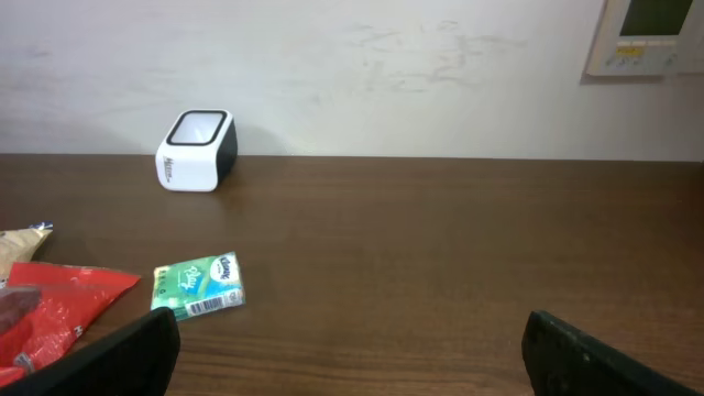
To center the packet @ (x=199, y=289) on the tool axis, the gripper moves 13.2 centimeters to the left and 13.2 centimeters down.
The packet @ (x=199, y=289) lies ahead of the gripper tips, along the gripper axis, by 17.6 centimeters.
